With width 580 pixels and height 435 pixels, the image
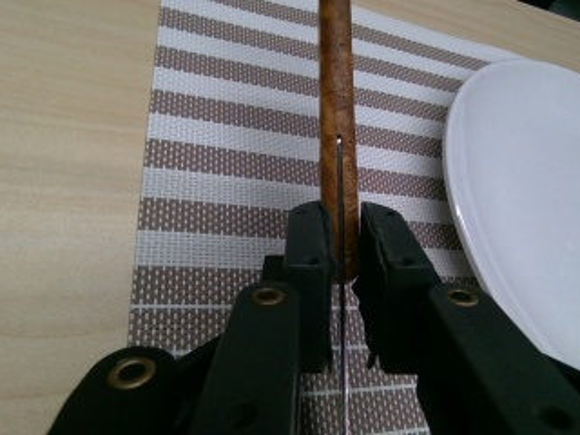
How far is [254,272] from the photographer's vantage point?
0.13 m

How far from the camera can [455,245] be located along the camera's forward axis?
0.512 feet

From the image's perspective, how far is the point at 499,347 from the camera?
5.7 cm

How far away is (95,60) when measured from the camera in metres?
0.14

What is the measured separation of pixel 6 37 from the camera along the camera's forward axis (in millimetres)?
139

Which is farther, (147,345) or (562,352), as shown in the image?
(562,352)

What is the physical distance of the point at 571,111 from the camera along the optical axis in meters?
0.21

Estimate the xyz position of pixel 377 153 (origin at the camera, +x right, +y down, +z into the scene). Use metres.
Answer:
(0.038, -0.027, 0.166)

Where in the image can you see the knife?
(338,136)

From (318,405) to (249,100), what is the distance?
113mm

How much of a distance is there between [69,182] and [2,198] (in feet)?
0.06

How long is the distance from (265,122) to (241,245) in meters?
0.05

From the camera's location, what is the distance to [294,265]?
76 mm

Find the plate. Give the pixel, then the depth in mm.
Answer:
(559, 209), 180 mm

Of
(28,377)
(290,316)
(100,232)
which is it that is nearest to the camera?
(290,316)

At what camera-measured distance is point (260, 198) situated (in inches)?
5.49

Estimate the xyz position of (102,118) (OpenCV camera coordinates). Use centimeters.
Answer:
(-6.3, -3.3, 13.5)

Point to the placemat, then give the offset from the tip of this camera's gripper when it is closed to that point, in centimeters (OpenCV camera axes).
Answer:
(214,182), offset (-4.1, -2.0, 2.4)

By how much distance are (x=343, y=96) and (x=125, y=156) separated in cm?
7.5

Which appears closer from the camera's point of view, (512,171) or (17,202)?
(17,202)
